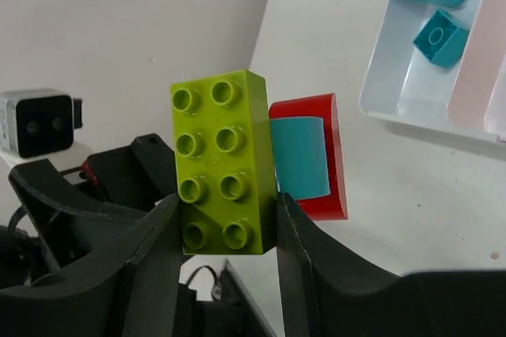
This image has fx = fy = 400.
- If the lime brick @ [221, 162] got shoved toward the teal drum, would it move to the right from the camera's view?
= yes
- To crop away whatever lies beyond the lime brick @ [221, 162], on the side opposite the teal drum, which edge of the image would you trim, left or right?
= left
